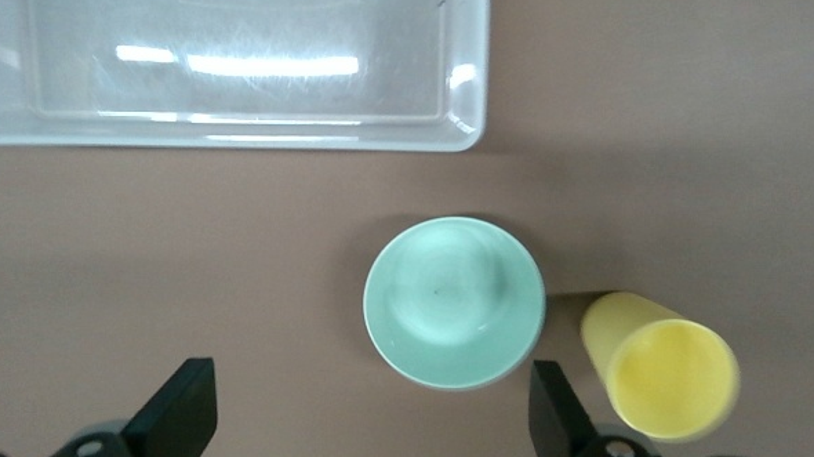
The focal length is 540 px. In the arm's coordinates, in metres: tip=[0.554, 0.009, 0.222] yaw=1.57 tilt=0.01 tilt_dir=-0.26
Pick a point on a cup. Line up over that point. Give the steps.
Cup: pixel (661, 367)
Spot straight below the gripper: (392, 249)
Gap right in the image ≈ 0.187 m
Gap up in the image ≈ -0.086 m
Image right, in the arm's axes = (cos(yaw), sin(yaw)) = (cos(1.57), sin(1.57)) = (0.001, 1.000)
Image up, in the arm's axes = (-sin(yaw), cos(yaw)) = (-1.000, 0.001)
Move = gap right × image right + gap up × image up = 0.187 × (0.001, 1.000) + (-0.086) × (-1.000, 0.001) = (0.086, 0.187) m
New position = tip + move = (0.554, 0.009) + (0.086, 0.187) = (0.640, 0.196) m
Length of the move = √(0.086² + 0.187²) = 0.206 m
Lined up before the move (within 0.02 m)? 0.206 ≥ 0.02, so no
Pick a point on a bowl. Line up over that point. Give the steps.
Bowl: pixel (451, 303)
Spot straight below the gripper: (392, 249)
Gap right in the image ≈ 0.043 m
Gap up in the image ≈ -0.046 m
Image right, in the arm's axes = (cos(yaw), sin(yaw)) = (cos(1.57), sin(1.57)) = (0.001, 1.000)
Image up, in the arm's axes = (-sin(yaw), cos(yaw)) = (-1.000, 0.001)
Move = gap right × image right + gap up × image up = 0.043 × (0.001, 1.000) + (-0.046) × (-1.000, 0.001) = (0.046, 0.043) m
New position = tip + move = (0.554, 0.009) + (0.046, 0.043) = (0.600, 0.052) m
Length of the move = √(0.046² + 0.043²) = 0.063 m
Lined up before the move (within 0.02 m)? 0.063 ≥ 0.02, so no
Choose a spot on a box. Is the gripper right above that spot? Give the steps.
Box: pixel (471, 20)
Spot straight below the gripper: (392, 249)
Gap right in the image ≈ 0.050 m
Gap up in the image ≈ 0.143 m
Image right, in the arm's axes = (cos(yaw), sin(yaw)) = (cos(1.57), sin(1.57)) = (0.001, 1.000)
Image up, in the arm's axes = (-sin(yaw), cos(yaw)) = (-1.000, 0.001)
Move = gap right × image right + gap up × image up = 0.050 × (0.001, 1.000) + 0.143 × (-1.000, 0.001) = (-0.143, 0.050) m
New position = tip + move = (0.554, 0.009) + (-0.143, 0.050) = (0.411, 0.059) m
Length of the move = √((-0.143)² + 0.050²) = 0.151 m
Lined up (within 0.02 m)? 0.151 ≥ 0.02, so no
